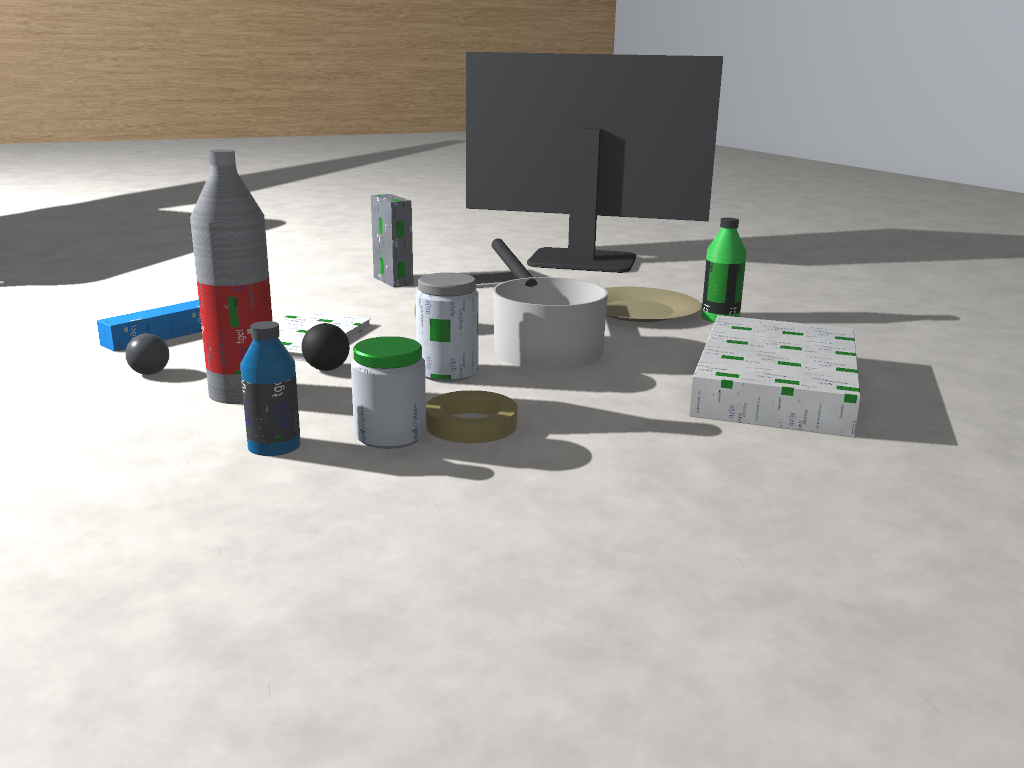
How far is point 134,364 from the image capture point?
1246 mm

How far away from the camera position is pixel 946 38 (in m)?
3.258

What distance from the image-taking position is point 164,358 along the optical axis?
126.0 centimetres

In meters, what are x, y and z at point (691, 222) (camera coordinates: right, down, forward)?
(0.480, -0.432, 2.459)

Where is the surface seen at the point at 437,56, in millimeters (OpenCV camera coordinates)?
(-383, -1684, 4731)

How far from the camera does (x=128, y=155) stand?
12.090ft

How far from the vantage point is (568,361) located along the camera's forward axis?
1.322 m

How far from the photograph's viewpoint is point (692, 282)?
182.7 centimetres

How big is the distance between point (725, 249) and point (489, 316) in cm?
40.9

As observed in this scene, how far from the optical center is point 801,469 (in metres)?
1.019

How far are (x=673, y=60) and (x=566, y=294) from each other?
2.155 ft

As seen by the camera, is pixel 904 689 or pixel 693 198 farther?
pixel 693 198

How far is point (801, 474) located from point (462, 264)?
3.567ft

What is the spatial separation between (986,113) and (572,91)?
200.8 centimetres

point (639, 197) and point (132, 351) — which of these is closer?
point (132, 351)

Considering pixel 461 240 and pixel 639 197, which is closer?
pixel 639 197

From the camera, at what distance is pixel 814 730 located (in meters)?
0.628
